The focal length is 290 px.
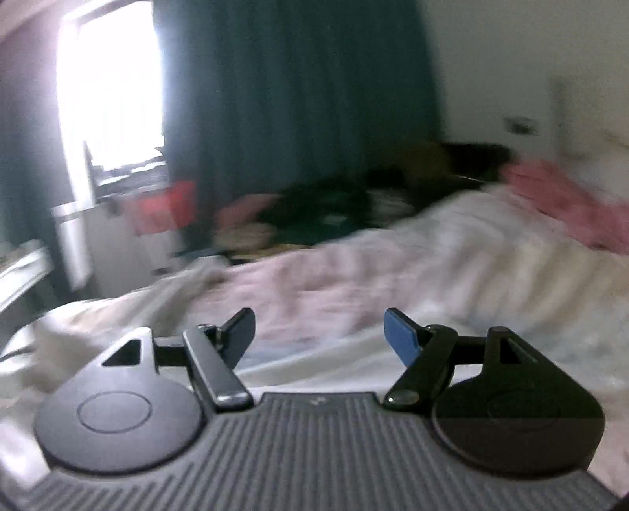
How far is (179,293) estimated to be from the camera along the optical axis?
526mm

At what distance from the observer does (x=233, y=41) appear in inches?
49.68

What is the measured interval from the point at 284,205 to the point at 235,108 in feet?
2.079

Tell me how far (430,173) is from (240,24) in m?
1.359

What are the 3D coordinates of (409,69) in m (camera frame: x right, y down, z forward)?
(0.550, -1.129, 1.492)

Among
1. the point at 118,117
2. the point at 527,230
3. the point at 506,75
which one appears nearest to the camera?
the point at 527,230

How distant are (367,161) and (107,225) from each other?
1638mm

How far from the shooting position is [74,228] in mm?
926

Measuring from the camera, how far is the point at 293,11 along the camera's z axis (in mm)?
1258

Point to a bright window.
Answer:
(110, 83)

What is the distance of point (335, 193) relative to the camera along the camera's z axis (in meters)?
1.310

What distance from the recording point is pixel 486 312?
1.173 feet

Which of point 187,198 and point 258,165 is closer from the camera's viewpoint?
point 187,198

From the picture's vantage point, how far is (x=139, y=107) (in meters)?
1.349

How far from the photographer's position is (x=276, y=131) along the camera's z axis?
1483 mm

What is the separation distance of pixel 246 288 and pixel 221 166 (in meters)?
1.164

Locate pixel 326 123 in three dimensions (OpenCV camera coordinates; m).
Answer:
(0.034, -0.717, 1.520)

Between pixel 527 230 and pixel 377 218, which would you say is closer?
pixel 527 230
